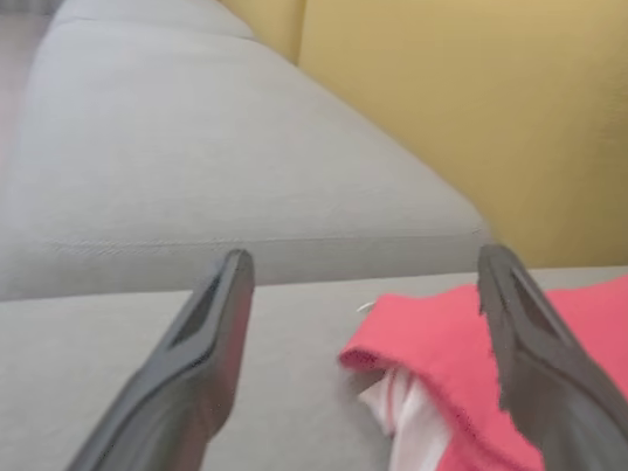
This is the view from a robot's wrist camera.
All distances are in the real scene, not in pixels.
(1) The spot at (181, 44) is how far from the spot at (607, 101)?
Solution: ~0.846 metres
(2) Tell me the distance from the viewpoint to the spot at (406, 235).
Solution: ~0.626 metres
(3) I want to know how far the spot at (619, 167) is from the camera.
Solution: ~0.619 metres
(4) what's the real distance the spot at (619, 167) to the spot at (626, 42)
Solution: ~0.137 metres
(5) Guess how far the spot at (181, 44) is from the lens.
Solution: ~1.160 metres
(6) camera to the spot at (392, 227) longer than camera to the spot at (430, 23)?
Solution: nope
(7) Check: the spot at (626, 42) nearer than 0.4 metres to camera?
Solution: nope
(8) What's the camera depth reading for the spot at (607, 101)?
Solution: ~0.597 metres
